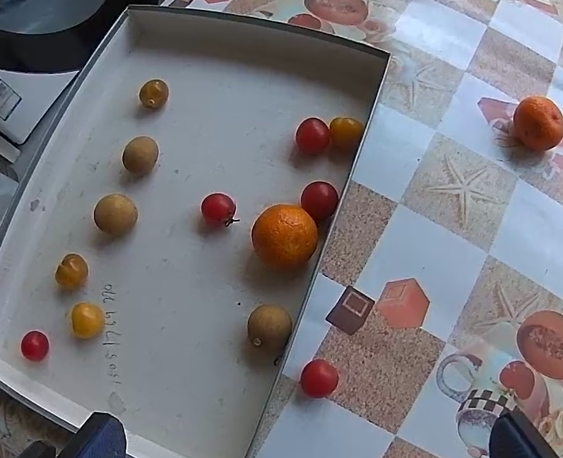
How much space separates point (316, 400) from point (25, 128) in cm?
100.6

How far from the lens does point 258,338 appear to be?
0.747 feet

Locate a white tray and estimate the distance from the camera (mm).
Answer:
[190, 447], 231 mm

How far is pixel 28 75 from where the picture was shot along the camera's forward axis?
837mm

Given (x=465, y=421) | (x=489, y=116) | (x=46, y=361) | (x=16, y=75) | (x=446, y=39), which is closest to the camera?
(x=465, y=421)

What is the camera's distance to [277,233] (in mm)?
233

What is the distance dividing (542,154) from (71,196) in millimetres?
337

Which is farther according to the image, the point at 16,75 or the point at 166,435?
the point at 16,75

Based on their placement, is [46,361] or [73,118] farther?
[73,118]

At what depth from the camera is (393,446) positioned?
22.4 centimetres

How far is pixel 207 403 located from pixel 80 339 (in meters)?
0.094

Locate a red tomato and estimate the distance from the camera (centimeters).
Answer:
(318, 378), 22.5 centimeters

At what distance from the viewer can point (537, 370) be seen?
0.228 m

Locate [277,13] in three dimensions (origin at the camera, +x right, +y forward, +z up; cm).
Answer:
(-0.5, 32.5, 17.8)

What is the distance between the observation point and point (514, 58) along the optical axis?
29.7 centimetres

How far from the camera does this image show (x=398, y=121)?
286 mm

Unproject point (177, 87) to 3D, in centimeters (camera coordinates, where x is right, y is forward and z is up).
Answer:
(-7.7, 30.5, 10.6)

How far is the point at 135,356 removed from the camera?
248 millimetres

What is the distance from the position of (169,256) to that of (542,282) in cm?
24.0
